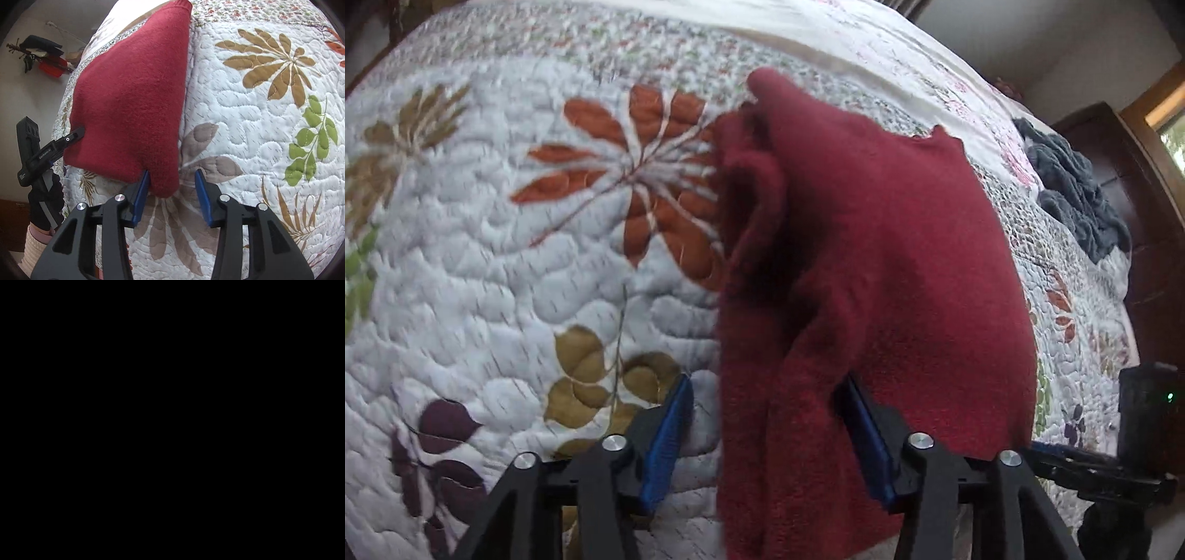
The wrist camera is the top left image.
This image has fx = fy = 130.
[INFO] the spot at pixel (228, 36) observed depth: 13 centimetres
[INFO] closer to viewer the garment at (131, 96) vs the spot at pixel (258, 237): the spot at pixel (258, 237)
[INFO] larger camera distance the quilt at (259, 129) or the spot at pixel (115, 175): the spot at pixel (115, 175)
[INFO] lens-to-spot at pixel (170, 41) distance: 12 centimetres
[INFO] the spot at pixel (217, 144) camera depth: 12 centimetres
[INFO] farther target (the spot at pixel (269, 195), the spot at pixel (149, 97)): the spot at pixel (149, 97)
